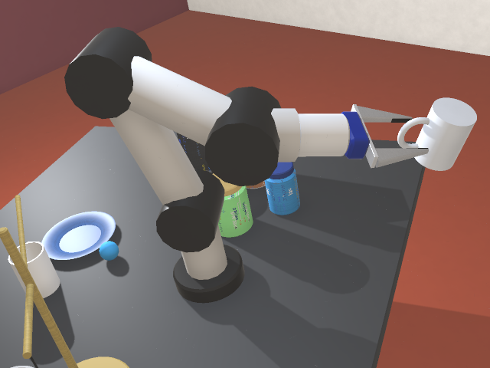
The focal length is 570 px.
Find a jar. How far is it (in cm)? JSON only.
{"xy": [282, 189], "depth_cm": 117.4}
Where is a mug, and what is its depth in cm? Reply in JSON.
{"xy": [441, 133], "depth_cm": 83.4}
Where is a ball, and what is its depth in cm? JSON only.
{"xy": [109, 251], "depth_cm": 116.6}
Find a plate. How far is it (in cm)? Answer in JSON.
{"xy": [78, 235], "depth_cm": 127.7}
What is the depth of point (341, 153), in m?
0.83
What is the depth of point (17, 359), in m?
1.01
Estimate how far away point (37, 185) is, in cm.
150.4
